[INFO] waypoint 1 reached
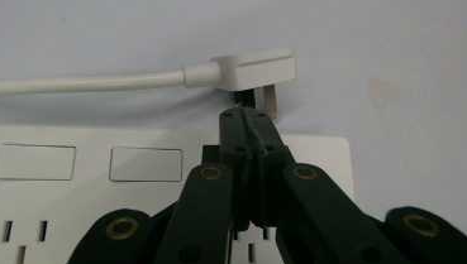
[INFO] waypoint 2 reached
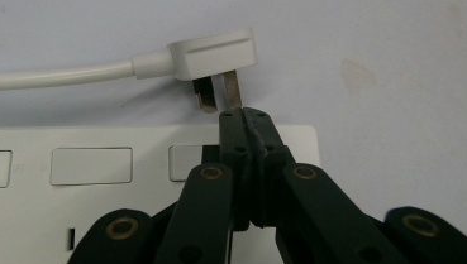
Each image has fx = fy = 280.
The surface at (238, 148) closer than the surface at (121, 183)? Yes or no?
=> yes
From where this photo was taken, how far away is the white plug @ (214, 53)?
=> about 0.11 m
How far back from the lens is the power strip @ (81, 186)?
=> about 0.10 m
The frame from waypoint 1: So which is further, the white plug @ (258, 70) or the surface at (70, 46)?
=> the surface at (70, 46)
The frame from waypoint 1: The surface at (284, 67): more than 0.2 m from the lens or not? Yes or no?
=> no
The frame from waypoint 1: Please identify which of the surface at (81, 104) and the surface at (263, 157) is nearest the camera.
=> the surface at (263, 157)
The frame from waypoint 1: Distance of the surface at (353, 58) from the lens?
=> about 0.17 m
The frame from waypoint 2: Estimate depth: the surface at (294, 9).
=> about 0.16 m
